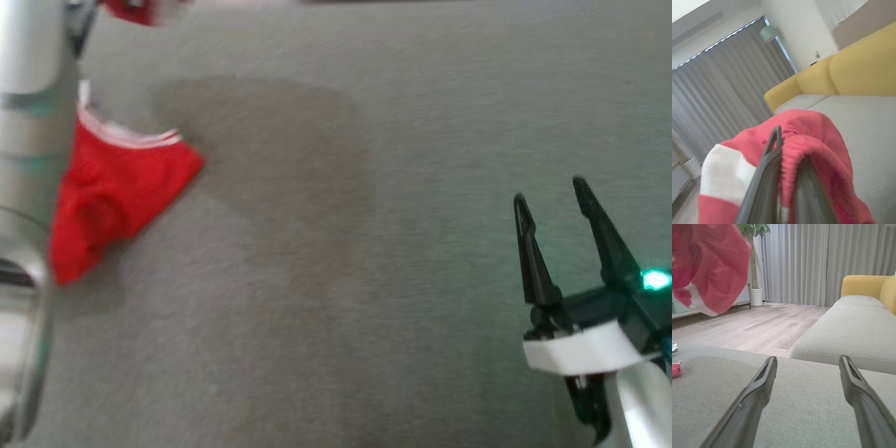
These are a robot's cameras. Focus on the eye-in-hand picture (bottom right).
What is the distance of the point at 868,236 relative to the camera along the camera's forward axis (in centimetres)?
286.6

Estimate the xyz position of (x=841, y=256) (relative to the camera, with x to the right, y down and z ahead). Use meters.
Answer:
(1.201, -1.653, 3.173)

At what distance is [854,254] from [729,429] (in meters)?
3.733

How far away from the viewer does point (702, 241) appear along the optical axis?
327mm

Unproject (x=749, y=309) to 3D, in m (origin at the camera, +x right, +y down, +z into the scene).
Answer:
(-0.668, -0.525, 3.242)

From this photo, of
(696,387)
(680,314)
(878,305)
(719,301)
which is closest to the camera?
(696,387)

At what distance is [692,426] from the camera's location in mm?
222

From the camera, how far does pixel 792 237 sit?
137.57 inches

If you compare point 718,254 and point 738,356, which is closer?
point 718,254

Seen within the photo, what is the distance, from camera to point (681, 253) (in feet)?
1.068

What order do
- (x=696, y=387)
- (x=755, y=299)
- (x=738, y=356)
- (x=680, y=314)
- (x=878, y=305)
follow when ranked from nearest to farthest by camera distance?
(x=696, y=387), (x=738, y=356), (x=878, y=305), (x=680, y=314), (x=755, y=299)

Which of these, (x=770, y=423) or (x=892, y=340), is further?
(x=892, y=340)

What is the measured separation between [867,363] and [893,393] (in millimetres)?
236

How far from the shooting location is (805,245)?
3.413m

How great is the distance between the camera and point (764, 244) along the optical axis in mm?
3808

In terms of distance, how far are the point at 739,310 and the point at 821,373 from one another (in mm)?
2994

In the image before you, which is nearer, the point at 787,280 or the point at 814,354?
the point at 814,354

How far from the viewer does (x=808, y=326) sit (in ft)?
6.682

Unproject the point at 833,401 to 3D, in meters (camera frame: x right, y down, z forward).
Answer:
(0.085, 0.112, 0.246)

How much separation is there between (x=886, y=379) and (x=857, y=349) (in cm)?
22.9

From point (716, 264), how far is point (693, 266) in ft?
0.140

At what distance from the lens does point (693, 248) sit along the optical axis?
32.7 centimetres

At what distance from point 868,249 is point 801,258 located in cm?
141.8
